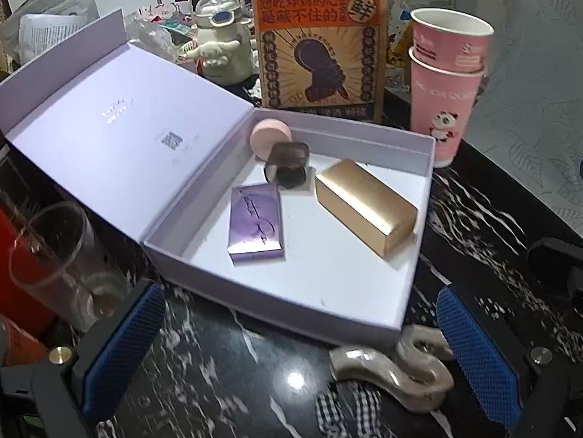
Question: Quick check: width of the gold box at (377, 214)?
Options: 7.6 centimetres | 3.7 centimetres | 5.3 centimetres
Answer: 5.3 centimetres

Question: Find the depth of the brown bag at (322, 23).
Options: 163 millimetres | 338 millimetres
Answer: 338 millimetres

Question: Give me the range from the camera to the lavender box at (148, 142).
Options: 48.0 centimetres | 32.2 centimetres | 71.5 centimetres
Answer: 32.2 centimetres

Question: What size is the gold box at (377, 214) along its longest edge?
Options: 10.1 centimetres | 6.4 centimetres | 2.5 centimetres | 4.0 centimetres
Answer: 10.1 centimetres

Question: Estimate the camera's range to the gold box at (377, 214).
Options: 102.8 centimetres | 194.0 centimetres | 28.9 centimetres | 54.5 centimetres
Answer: 28.9 centimetres

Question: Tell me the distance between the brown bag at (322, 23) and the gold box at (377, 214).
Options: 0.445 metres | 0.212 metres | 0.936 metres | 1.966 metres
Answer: 0.212 metres

